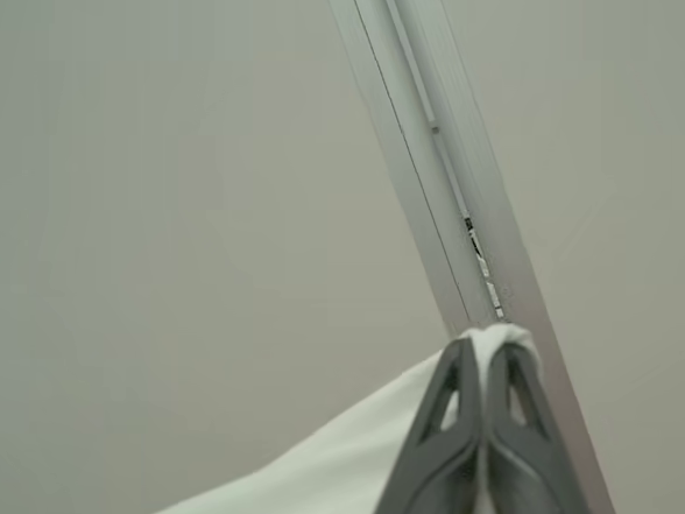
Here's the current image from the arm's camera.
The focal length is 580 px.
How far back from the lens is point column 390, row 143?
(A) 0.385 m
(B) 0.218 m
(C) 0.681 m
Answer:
A
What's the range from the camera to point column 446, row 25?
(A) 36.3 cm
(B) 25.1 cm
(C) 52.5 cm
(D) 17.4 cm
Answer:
A
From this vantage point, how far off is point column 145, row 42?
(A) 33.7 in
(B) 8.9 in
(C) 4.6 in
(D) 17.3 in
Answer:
D
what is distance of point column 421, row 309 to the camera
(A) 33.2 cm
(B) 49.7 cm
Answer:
A
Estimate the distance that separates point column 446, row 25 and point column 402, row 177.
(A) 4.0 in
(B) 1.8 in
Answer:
A
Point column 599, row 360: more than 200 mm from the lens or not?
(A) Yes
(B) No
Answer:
A
